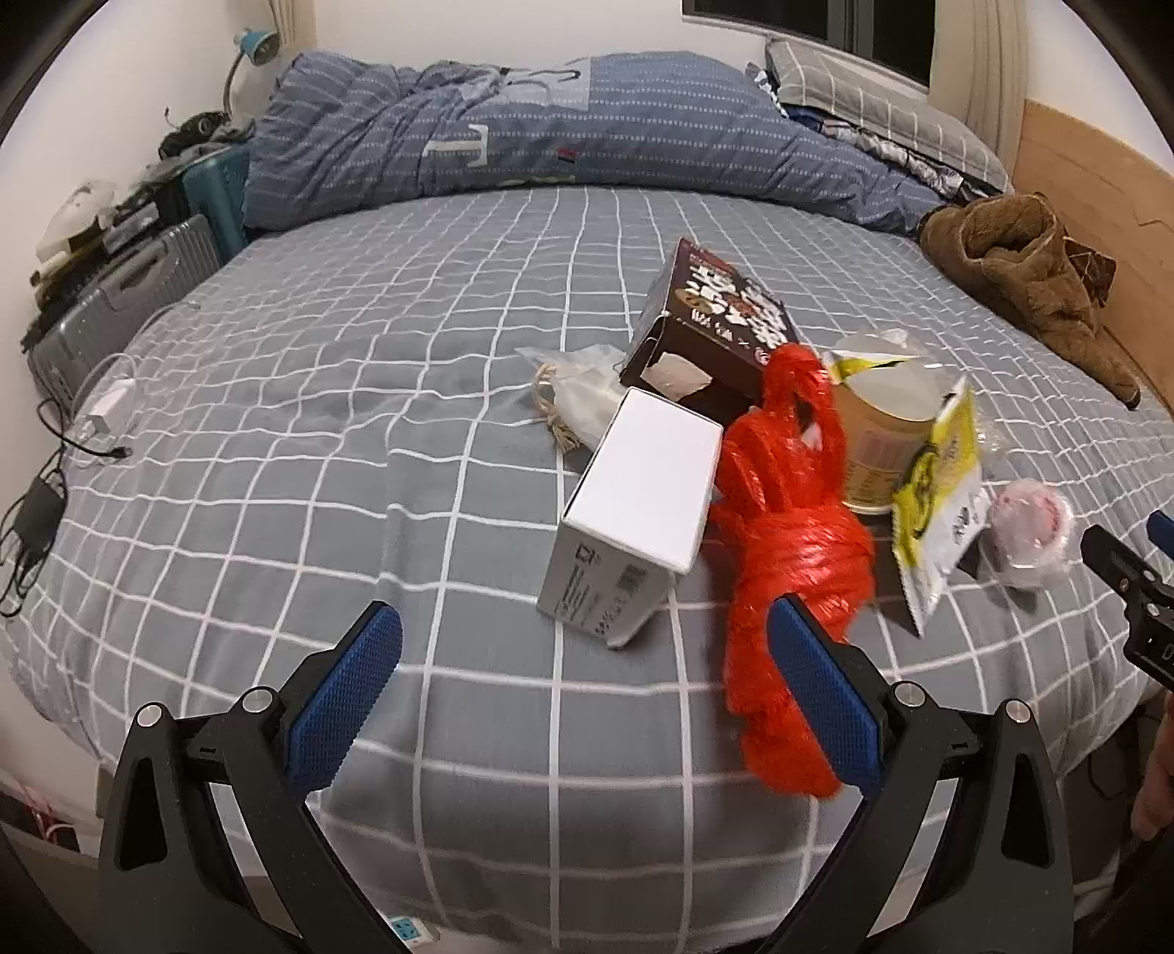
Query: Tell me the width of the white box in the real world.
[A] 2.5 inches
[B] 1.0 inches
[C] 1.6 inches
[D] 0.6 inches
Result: [C]
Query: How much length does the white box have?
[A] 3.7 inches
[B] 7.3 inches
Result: [A]
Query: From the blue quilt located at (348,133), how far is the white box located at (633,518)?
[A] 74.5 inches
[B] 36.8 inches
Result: [B]
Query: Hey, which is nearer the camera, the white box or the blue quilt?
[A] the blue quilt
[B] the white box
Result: [B]
